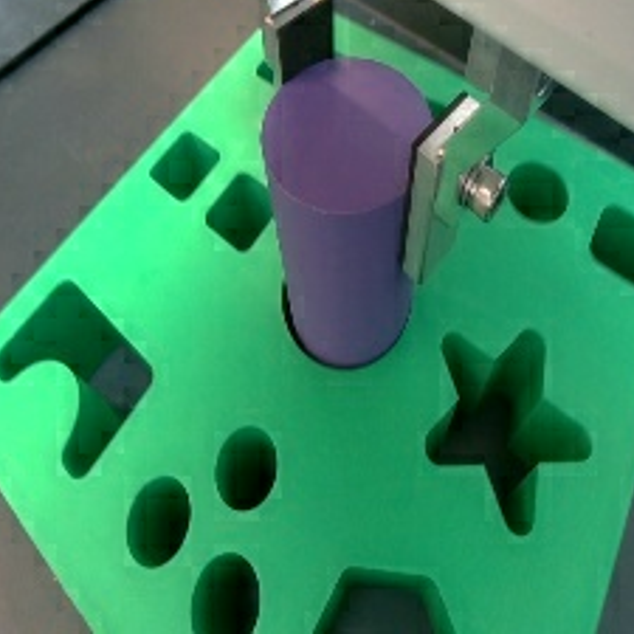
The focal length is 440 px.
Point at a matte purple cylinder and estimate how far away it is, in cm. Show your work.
Pixel: (339, 139)
Edges: (275, 204), (404, 218)
Size in the image = √((404 − 275)² + (218 − 204)²) = 130 px
Actual size ≈ 3.6 cm
Depth = focal length × actual size ÷ size in the image = 440 × 3.6 ÷ 130 = 12.2 cm
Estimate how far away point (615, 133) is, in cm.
25.8
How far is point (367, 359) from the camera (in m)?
0.164
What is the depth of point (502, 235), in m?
0.185
